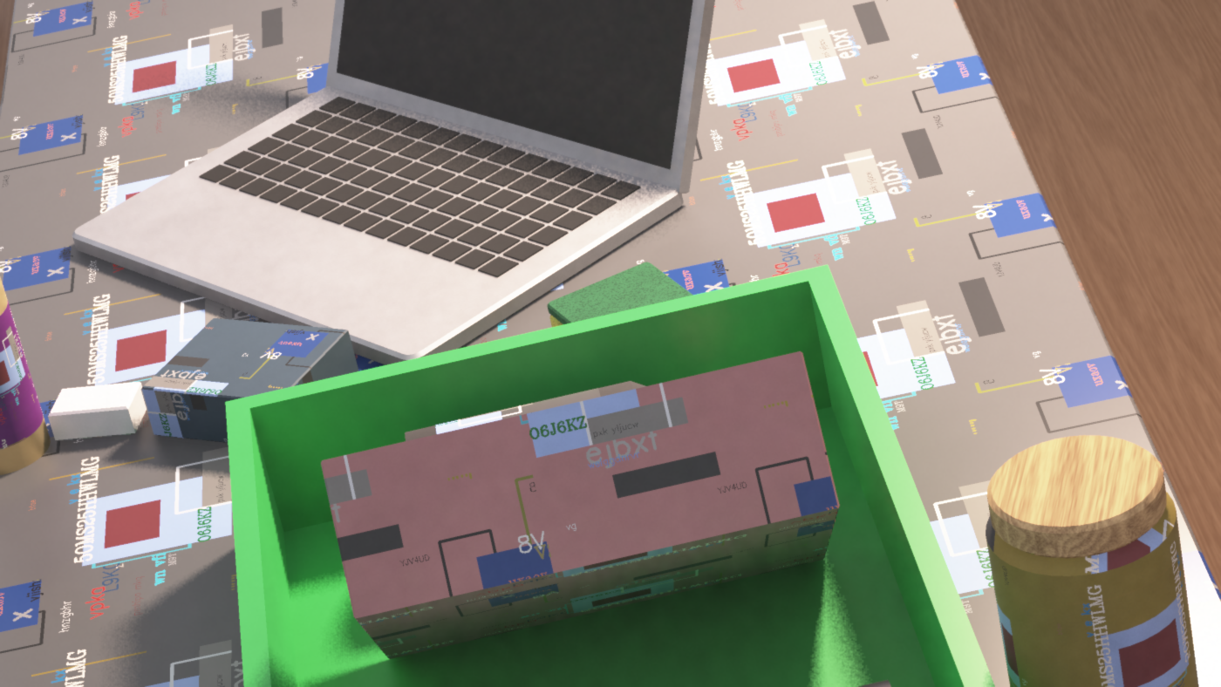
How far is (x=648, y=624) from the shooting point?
1638 mm

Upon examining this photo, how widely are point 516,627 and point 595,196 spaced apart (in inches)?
16.32

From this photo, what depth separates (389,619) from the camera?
1.514 metres

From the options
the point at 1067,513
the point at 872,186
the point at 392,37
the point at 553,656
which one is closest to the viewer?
the point at 1067,513

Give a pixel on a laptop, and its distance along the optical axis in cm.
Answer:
[435,170], 206.5 cm

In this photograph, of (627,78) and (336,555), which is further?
(627,78)

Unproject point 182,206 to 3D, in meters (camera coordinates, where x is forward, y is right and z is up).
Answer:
(2.089, -0.249, 0.080)

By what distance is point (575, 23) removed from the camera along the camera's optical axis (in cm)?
204.0

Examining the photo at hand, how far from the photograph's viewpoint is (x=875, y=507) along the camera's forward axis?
165.5 centimetres

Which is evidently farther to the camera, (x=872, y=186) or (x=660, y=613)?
(x=872, y=186)

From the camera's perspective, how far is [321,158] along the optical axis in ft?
6.921

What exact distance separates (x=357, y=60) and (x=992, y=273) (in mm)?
488

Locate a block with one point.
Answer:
(98, 411)

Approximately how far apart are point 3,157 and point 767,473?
34.30 inches

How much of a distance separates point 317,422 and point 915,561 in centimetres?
35.7

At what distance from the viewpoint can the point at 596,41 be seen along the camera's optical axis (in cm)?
202.9

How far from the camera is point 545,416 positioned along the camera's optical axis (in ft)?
4.923

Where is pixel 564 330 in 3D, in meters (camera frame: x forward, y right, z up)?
(1.742, -0.022, 0.006)

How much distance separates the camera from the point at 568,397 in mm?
1702
